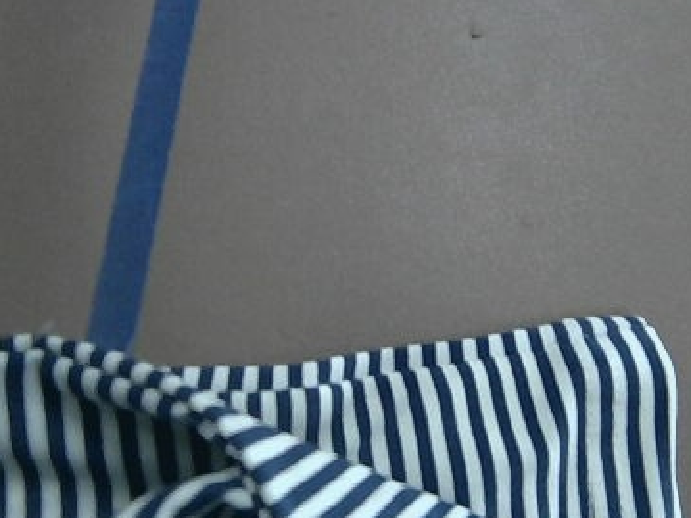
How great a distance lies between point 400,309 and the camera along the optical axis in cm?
19.8

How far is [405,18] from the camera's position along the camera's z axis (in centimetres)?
21.9

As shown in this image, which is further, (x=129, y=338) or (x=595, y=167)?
(x=595, y=167)

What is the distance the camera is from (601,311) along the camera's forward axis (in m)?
0.208

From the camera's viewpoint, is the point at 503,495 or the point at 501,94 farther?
the point at 501,94

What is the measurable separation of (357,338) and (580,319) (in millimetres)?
51

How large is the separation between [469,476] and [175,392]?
6.3 centimetres

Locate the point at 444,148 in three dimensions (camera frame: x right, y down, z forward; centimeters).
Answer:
(2.4, -2.7, 21.2)

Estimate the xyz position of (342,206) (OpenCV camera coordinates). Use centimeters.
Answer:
(-0.1, -1.2, 20.2)

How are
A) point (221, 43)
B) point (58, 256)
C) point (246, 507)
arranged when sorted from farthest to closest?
point (221, 43)
point (58, 256)
point (246, 507)

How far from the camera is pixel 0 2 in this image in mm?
200

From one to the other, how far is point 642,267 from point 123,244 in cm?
12.2

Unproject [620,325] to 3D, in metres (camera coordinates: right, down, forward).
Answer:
(0.063, 0.015, 0.201)

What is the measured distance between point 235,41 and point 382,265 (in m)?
0.064

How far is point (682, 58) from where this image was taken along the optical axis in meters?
0.232

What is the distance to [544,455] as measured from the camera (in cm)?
18.9

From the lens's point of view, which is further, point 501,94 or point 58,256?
point 501,94

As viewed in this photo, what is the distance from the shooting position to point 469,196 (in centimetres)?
20.9

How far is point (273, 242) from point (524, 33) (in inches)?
3.42

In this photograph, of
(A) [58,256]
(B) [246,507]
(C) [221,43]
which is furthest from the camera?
(C) [221,43]

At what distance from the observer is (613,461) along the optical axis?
0.631 feet

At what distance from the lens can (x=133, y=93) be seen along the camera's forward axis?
0.658 ft

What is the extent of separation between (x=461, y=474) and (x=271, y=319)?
5.2 centimetres
